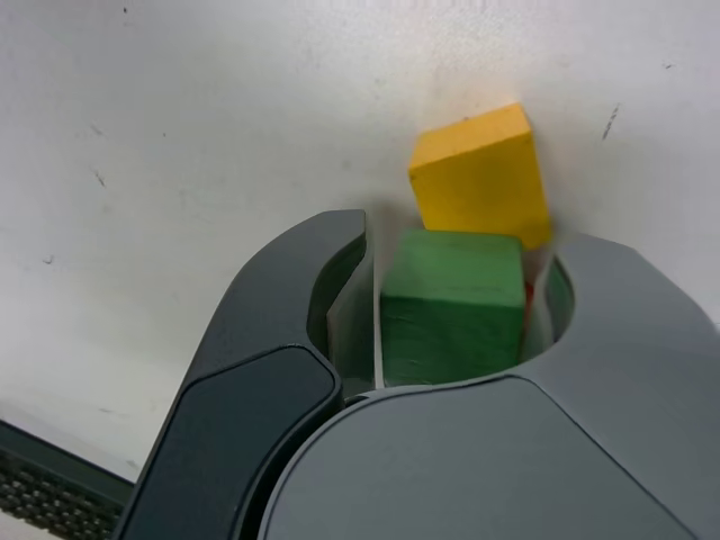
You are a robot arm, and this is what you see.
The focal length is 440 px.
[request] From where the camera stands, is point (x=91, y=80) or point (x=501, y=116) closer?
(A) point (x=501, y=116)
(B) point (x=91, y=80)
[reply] A
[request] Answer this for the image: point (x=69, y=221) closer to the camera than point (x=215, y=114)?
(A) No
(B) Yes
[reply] A
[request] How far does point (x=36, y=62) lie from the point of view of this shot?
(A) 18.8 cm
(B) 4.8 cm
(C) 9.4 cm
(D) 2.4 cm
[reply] A
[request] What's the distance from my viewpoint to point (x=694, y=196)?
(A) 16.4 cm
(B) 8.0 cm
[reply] A
